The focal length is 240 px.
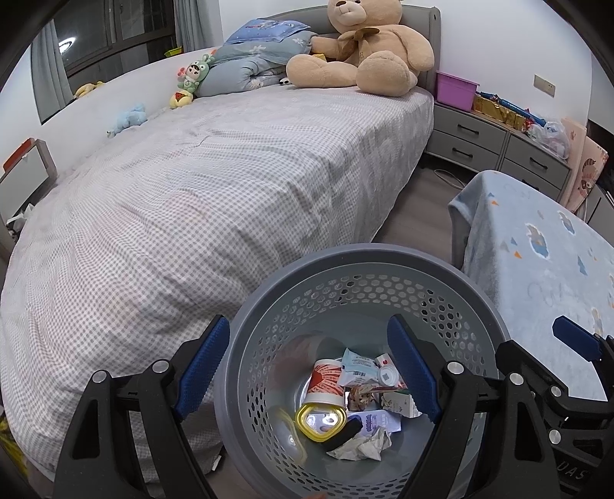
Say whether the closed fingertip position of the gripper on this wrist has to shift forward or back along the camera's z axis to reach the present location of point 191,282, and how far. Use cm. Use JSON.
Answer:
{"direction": "forward", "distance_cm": 8.4}

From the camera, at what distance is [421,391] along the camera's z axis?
71 mm

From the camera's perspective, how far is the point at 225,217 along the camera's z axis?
0.25m

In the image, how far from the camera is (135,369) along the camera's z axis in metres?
0.17

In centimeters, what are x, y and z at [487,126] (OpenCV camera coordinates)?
(96.3, -72.8, 83.7)

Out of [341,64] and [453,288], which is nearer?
[453,288]

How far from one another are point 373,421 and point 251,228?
1.121 ft

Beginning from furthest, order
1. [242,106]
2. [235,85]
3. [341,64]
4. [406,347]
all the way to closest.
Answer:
[235,85], [341,64], [242,106], [406,347]

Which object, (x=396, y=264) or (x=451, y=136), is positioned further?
(x=451, y=136)

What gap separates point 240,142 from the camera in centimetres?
35.1

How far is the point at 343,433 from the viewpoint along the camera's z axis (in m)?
0.28

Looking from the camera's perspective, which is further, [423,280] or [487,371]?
[423,280]

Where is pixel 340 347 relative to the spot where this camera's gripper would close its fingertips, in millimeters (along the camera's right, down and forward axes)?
(54, 108, 246)

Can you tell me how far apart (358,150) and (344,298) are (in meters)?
0.30

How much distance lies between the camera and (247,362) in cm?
19.6

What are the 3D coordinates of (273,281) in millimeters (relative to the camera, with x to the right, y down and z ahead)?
(-32, 18, 215)

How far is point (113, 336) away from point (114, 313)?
2.3 cm

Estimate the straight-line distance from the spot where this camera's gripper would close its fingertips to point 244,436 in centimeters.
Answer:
11.0

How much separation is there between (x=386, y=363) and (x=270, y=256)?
270 millimetres

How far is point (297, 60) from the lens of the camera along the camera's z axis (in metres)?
0.73

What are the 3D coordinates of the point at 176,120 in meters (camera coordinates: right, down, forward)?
(-0.484, -0.520, 0.655)

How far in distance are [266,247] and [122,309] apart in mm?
180

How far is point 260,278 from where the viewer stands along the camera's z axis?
0.29 m

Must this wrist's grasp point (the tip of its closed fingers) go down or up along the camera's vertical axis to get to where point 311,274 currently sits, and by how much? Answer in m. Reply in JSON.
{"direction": "up", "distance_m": 0.023}

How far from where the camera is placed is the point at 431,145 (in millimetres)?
1121

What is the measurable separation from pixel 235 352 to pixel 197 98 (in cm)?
160.4

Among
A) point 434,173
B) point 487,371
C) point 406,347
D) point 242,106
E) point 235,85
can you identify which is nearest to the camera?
point 406,347
